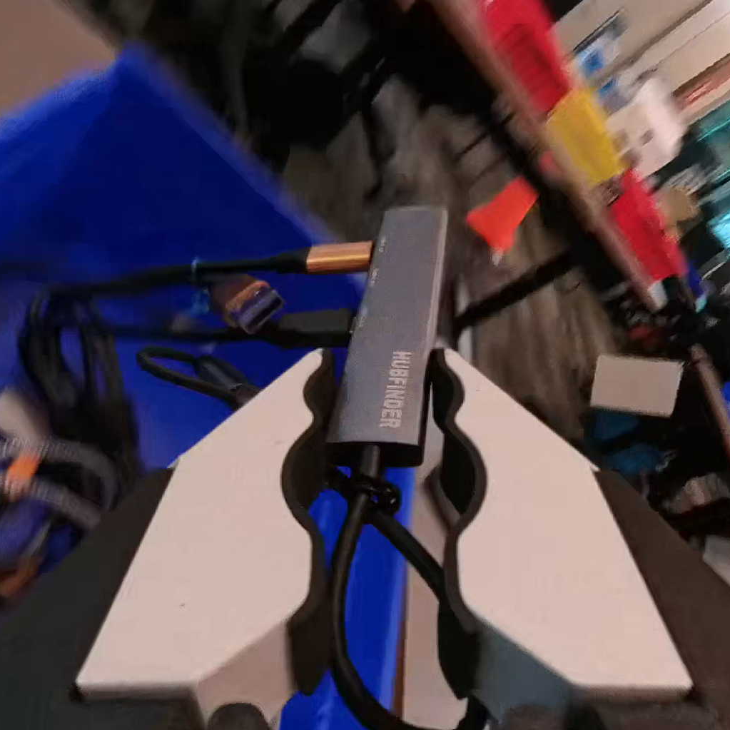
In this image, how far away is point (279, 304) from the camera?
0.16m

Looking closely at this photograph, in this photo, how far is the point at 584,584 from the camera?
0.07 metres

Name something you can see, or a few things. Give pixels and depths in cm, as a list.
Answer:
- slim grey USB hub (397, 335): 14.0 cm

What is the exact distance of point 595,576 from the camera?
0.236 ft

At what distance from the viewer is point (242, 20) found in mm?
2199

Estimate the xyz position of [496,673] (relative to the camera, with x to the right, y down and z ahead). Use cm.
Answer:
(1.6, 3.8, 6.7)

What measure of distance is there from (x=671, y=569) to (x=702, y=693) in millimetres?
17

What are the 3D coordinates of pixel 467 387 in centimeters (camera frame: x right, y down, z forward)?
(2.1, 0.5, 11.4)

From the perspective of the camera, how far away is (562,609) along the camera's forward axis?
68 mm

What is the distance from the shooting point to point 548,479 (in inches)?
3.51

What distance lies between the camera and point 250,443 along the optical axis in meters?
0.10

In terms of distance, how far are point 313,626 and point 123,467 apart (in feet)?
0.65

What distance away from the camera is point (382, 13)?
1.63 meters
